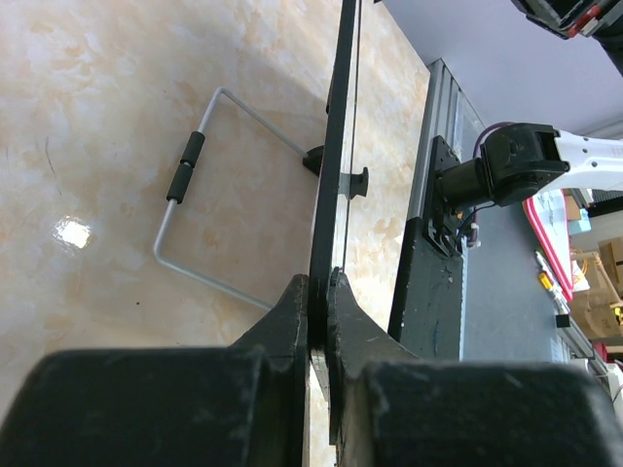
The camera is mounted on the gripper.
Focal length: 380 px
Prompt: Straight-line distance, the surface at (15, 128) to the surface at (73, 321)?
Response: 10.6 cm

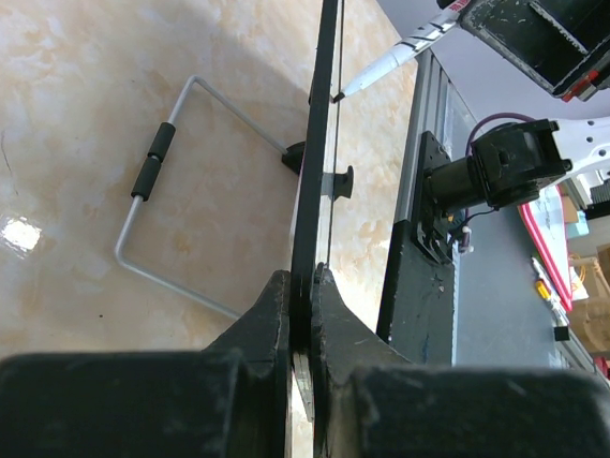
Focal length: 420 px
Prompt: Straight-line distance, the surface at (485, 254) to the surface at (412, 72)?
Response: 30.2 cm

